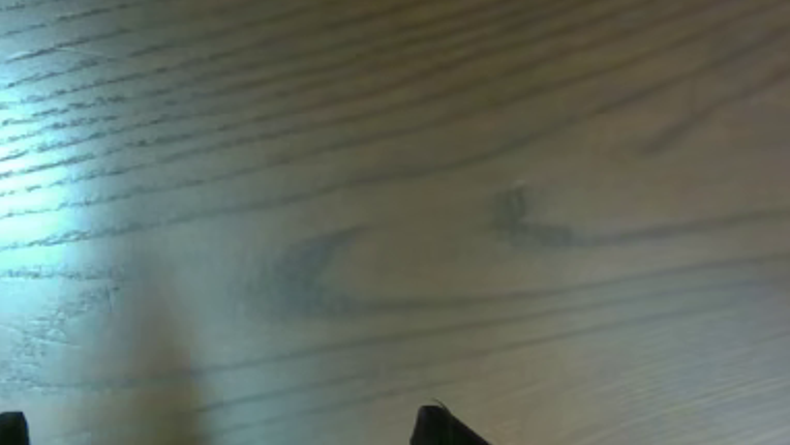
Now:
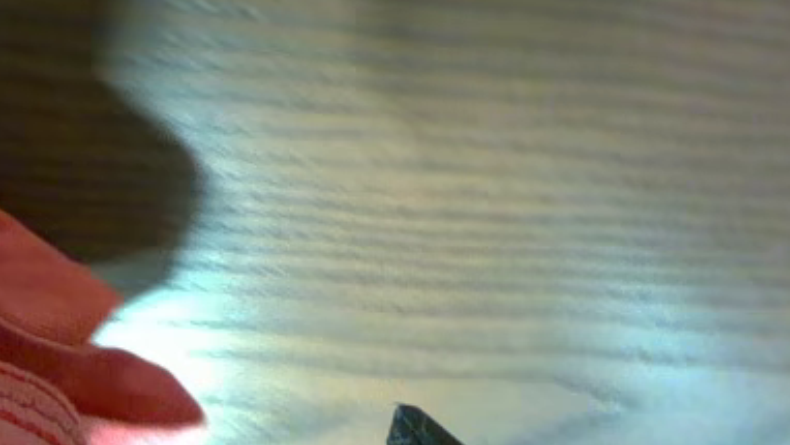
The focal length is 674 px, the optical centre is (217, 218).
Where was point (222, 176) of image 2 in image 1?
out of view
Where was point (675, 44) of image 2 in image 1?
out of view
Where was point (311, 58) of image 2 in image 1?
out of view
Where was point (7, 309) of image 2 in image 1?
out of view
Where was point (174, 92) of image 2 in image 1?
out of view
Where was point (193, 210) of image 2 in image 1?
out of view
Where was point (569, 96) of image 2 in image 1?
out of view
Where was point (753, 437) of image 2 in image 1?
[291, 268]
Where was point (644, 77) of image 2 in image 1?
out of view
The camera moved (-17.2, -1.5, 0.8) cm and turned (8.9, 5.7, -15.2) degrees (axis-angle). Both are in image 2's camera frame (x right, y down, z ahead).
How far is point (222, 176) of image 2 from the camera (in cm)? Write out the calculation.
Same point in image 1: out of view, so can't triangulate
Depth ≈ 13.2 cm
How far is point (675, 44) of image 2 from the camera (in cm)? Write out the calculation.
Same point in image 1: out of view, so can't triangulate
Depth ≈ 13.1 cm
